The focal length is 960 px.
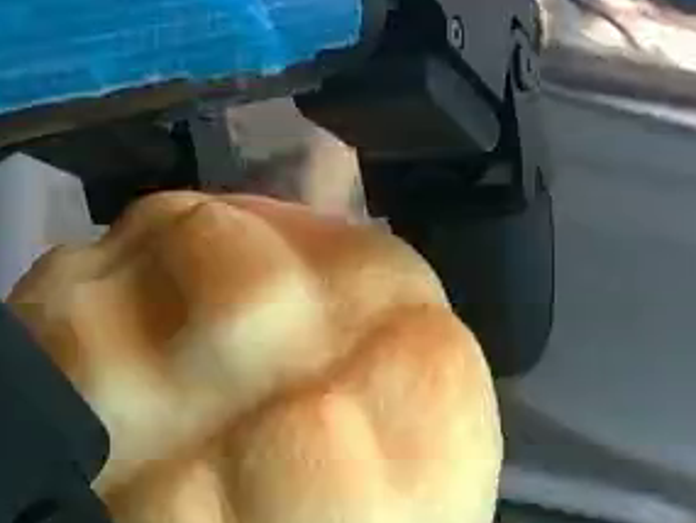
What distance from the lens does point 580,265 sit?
3.280 feet

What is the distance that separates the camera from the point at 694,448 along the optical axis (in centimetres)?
105.2

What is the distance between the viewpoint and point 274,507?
0.349 ft

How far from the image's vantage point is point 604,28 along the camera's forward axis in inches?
54.18

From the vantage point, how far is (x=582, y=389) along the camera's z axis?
3.466 feet

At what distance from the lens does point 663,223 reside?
3.168ft

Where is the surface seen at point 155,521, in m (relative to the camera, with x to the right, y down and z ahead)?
(-0.021, 0.028, 0.105)

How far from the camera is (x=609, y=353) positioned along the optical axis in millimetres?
1033

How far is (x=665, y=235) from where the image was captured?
3.180ft

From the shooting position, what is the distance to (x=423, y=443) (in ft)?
0.38
